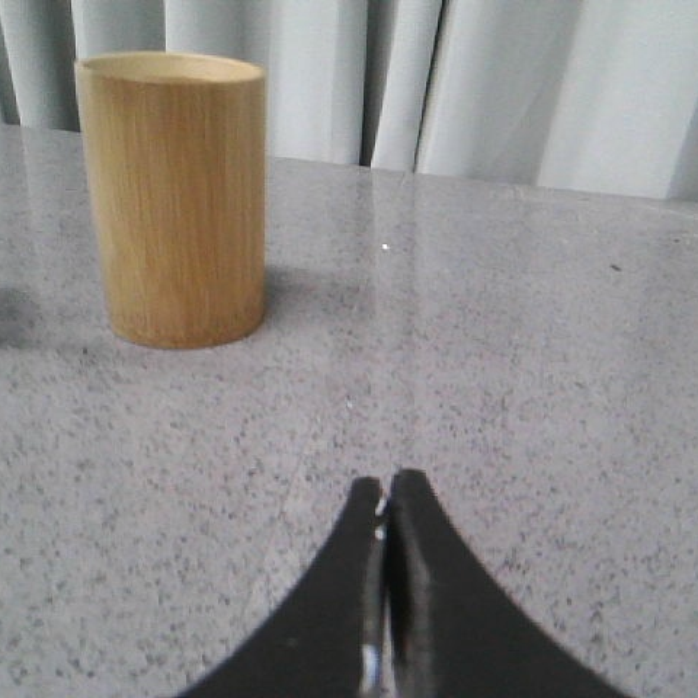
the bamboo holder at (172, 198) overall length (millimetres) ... 145
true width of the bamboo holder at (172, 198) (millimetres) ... 78
